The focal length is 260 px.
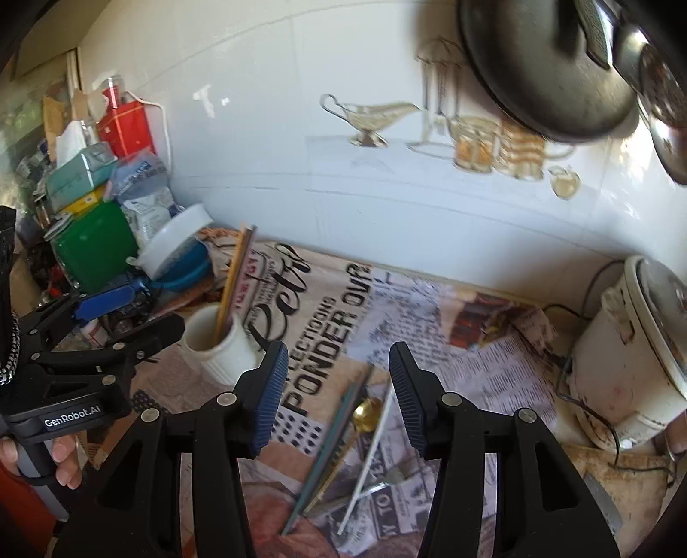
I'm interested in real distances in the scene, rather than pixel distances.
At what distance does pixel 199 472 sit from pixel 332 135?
38.7cm

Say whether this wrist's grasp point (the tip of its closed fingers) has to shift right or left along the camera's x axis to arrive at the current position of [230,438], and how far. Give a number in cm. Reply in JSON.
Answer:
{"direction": "left", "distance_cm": 3.0}

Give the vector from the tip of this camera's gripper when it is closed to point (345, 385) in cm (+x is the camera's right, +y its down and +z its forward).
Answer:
(1.2, 10.5, 22.0)

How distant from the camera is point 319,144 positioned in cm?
35.2

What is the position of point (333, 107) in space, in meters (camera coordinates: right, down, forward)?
(-0.003, -0.239, 0.304)

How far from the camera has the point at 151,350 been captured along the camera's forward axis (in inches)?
4.41

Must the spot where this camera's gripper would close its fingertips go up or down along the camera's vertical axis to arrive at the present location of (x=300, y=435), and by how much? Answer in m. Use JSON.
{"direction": "down", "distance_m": 0.160}

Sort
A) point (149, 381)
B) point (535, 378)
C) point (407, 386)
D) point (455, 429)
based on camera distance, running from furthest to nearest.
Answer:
point (149, 381) > point (535, 378) > point (407, 386) > point (455, 429)

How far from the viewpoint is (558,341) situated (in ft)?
1.01

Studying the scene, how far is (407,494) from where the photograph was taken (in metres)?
0.23

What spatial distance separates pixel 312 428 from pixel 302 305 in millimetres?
219

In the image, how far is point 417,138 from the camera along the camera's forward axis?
293 millimetres

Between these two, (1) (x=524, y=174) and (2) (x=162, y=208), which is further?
(2) (x=162, y=208)

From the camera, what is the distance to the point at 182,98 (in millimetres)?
356

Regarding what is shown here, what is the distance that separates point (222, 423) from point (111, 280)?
0.60m

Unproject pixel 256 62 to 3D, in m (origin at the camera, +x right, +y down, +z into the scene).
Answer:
(-0.117, -0.329, 0.279)

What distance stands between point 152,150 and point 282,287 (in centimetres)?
46.4

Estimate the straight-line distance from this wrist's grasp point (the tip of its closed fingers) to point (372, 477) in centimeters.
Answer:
23.4

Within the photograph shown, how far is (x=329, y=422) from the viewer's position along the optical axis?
310 mm

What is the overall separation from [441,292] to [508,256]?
0.12 metres

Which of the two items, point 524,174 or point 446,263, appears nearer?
point 524,174

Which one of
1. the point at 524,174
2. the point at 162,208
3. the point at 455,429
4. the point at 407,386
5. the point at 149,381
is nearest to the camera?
the point at 455,429

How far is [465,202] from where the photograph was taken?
324 mm

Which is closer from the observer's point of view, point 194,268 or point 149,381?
point 149,381

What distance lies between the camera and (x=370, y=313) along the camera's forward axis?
17.19 inches

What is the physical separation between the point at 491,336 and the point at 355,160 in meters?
0.35

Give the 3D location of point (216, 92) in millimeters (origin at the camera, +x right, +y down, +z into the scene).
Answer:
(-204, -328, 333)
